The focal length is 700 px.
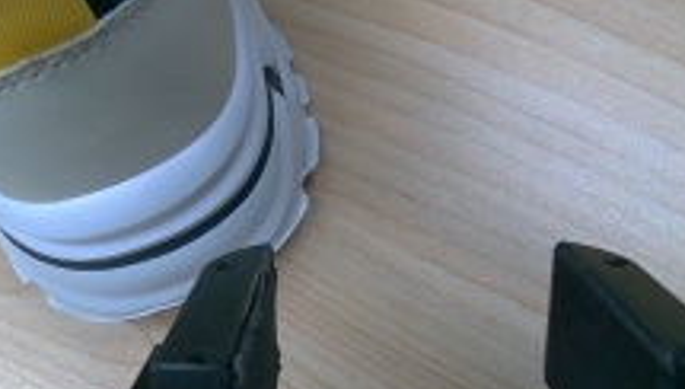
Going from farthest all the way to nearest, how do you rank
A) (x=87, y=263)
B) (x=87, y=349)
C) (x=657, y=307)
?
(x=87, y=349) > (x=87, y=263) > (x=657, y=307)

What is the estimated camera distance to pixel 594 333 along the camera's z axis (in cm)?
8.7

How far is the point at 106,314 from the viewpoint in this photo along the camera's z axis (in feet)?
0.51

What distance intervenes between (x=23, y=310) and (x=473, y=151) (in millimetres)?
121

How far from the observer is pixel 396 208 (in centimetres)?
17.5

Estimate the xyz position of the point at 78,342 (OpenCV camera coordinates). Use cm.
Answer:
(-6.5, 3.7, 17.0)

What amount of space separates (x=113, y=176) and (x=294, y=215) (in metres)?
0.05

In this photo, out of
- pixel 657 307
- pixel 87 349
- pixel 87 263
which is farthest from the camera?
pixel 87 349

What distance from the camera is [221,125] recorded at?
13.9 centimetres

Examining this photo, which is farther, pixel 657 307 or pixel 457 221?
pixel 457 221

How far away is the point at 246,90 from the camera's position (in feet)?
0.48

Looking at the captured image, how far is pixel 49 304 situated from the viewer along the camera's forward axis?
0.570 ft

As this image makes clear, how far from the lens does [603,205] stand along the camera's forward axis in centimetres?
17.1

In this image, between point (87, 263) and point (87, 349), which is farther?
point (87, 349)

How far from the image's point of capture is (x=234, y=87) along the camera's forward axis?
0.468 ft

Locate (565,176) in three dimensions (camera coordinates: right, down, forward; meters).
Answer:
(0.056, -0.004, 0.174)

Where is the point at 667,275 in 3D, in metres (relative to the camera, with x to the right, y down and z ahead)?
(0.079, 0.020, 0.165)

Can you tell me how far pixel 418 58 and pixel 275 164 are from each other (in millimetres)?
56

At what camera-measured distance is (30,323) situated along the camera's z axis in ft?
0.57

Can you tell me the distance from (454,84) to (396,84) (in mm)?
15

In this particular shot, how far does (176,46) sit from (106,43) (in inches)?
0.60

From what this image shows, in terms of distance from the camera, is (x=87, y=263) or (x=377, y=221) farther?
(x=377, y=221)

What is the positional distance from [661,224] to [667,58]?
0.149 feet
